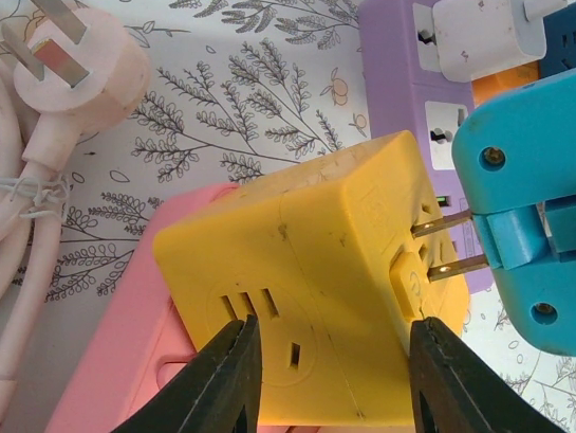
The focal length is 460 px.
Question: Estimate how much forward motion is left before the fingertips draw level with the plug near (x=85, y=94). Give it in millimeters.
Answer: ~55 millimeters

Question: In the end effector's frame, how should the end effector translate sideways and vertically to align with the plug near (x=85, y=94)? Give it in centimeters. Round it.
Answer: Left by 7 centimeters, up by 4 centimeters

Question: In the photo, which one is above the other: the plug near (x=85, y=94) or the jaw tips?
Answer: The plug near (x=85, y=94)

